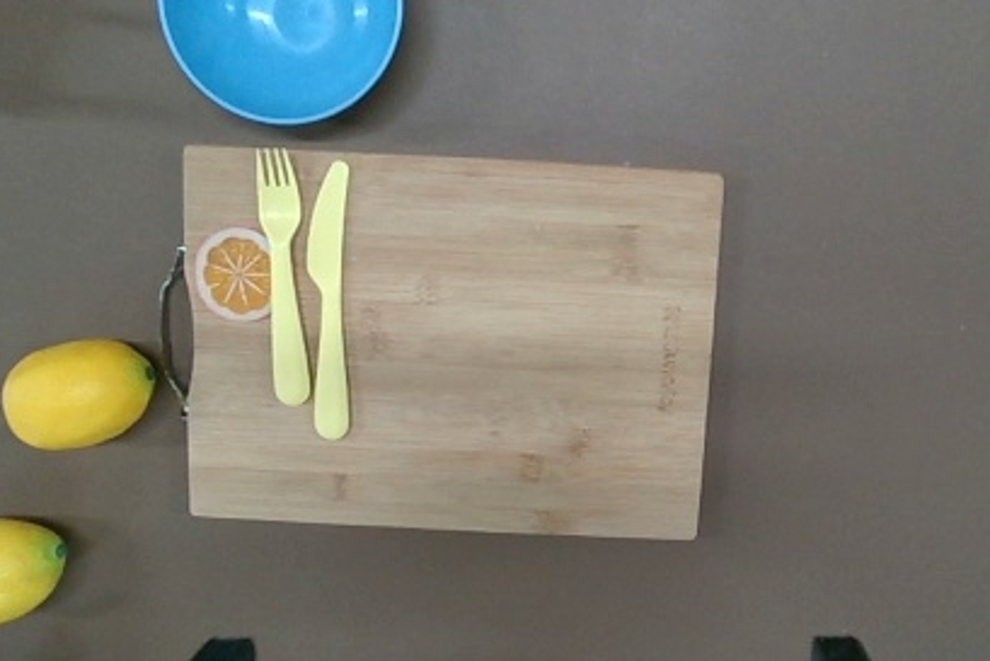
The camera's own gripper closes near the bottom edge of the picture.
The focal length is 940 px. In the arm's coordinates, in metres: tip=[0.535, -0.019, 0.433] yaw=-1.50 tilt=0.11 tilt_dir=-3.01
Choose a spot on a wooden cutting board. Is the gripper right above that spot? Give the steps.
Wooden cutting board: pixel (526, 299)
Where the gripper would land: (574, 270)
Gap right in the picture ≈ -0.030 m
Gap up in the picture ≈ -0.017 m
Picture right, in the arm's axes = (cos(yaw), sin(yaw)) = (cos(-1.50), sin(-1.50)) = (0.071, -0.997)
Picture up, in the arm's axes = (-sin(yaw), cos(yaw)) = (0.997, 0.071)
Move = gap right × picture right + gap up × picture up = -0.030 × (0.071, -0.997) + (-0.017) × (0.997, 0.071) = (-0.019, 0.029) m
Target = tip + move = (0.535, -0.019) + (-0.019, 0.029) = (0.516, 0.010) m
Length of the move = √((-0.019)² + 0.029²) = 0.035 m
Lined up (within 0.02 m)? 0.035 ≥ 0.02, so no
